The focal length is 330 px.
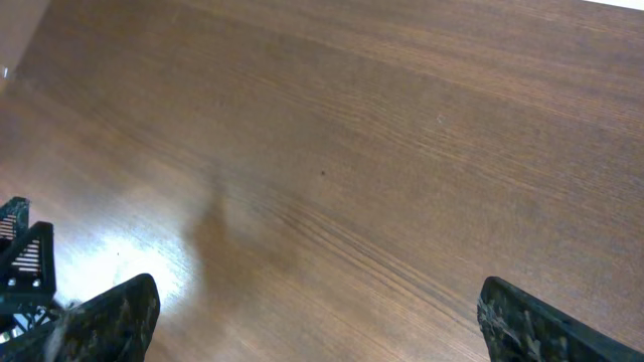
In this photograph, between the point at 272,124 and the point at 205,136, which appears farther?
the point at 205,136

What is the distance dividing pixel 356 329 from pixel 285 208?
7.34 inches

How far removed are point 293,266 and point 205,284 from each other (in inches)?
5.72

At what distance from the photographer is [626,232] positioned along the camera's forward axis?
1.128 ft

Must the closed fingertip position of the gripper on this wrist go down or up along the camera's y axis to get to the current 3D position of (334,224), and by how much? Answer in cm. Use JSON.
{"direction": "down", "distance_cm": 2.6}

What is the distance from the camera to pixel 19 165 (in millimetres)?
681

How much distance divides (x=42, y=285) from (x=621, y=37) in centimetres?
70.5

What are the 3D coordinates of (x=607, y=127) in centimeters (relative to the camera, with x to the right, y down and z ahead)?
(32.5, -5.9, 36.6)

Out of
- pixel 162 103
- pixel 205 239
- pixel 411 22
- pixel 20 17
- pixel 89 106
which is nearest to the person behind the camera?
pixel 411 22

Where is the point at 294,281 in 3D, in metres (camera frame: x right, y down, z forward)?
(-0.035, 0.139, 0.449)

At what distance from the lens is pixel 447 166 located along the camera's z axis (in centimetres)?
41.3

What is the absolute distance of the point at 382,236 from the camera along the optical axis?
0.42 m

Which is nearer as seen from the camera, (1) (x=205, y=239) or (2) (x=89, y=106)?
(1) (x=205, y=239)

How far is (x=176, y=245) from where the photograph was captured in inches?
20.49

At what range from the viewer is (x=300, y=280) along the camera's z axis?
1.465ft

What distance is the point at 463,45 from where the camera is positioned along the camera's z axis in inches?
17.07

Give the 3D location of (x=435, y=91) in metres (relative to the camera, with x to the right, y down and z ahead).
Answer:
(0.154, -0.118, 0.435)

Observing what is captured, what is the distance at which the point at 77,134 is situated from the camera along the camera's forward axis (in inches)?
25.27

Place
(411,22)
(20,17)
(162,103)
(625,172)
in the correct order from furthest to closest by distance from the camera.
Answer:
(20,17) → (162,103) → (411,22) → (625,172)

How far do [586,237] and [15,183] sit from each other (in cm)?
98.1

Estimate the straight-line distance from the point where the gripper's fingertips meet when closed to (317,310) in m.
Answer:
0.36

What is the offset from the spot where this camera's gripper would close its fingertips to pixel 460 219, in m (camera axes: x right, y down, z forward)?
(0.172, 0.014, 0.302)

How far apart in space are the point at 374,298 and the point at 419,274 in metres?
0.06

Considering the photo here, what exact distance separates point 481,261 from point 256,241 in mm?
298

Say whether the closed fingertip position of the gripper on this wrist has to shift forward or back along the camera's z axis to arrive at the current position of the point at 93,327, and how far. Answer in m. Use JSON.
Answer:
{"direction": "back", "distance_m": 0.026}

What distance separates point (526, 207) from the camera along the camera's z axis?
377mm

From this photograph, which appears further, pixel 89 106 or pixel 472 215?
pixel 89 106
